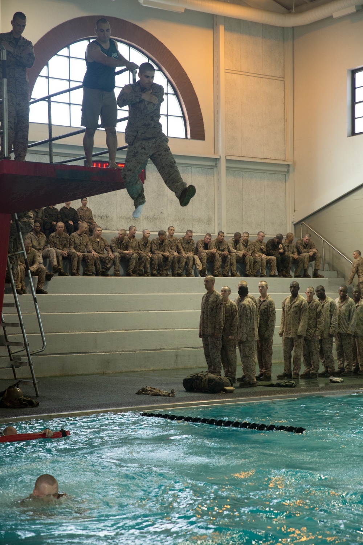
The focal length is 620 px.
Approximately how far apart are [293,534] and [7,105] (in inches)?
196

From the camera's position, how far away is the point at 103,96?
6746mm

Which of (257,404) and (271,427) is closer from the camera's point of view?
(271,427)

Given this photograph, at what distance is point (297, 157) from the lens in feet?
70.5

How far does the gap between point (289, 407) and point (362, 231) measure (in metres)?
11.2

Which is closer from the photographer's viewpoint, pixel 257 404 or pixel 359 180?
pixel 257 404

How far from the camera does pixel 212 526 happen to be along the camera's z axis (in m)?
4.69

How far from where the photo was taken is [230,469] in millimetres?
6250

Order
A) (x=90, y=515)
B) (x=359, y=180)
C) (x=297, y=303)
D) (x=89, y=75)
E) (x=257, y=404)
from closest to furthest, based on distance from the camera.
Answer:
(x=90, y=515) < (x=89, y=75) < (x=257, y=404) < (x=297, y=303) < (x=359, y=180)

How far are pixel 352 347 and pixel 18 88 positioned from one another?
8918 mm

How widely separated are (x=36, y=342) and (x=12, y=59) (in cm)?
678

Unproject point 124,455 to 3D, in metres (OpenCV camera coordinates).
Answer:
(-0.62, 1.98, 6.68)

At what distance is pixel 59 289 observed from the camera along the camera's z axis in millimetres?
13797

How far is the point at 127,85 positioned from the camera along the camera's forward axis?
580 cm

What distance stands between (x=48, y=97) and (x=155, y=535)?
17.9ft

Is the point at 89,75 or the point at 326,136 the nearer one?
the point at 89,75

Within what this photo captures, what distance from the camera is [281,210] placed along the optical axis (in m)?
21.5

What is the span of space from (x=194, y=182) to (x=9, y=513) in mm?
16094

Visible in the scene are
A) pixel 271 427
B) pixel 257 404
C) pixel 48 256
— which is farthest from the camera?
pixel 48 256

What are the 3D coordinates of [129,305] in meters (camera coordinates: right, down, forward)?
(-1.22, 0.76, 14.31)

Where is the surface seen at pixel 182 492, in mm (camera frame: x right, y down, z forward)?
(5, 1971, 5523)

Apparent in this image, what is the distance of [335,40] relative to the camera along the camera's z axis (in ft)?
65.5

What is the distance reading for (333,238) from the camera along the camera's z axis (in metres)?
20.1
